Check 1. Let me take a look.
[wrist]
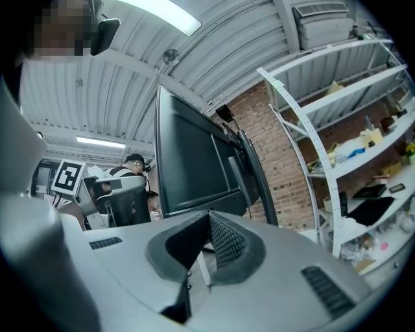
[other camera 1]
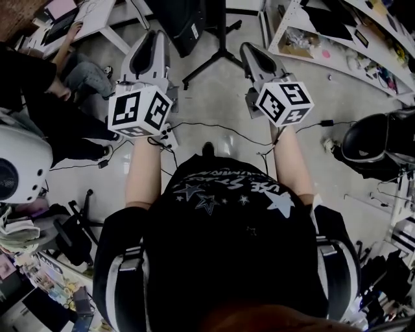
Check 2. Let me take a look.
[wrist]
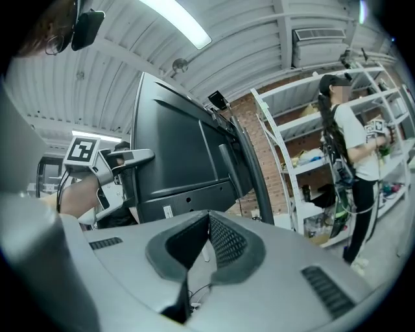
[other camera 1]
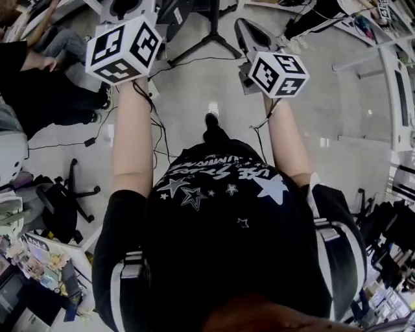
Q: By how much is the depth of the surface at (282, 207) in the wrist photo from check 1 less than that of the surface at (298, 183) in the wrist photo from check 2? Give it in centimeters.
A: 17.1 centimetres
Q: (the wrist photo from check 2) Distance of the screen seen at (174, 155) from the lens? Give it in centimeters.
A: 25.5 centimetres
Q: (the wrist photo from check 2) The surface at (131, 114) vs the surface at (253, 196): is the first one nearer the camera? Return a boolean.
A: False
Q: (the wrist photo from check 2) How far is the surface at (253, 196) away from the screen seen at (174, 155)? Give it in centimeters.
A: 152.7 centimetres
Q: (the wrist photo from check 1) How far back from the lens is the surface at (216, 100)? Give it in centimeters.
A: 156.1 centimetres
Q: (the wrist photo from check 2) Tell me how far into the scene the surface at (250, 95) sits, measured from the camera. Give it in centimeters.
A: 150.1 centimetres
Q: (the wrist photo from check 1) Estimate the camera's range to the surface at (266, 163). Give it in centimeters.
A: 111.6 centimetres
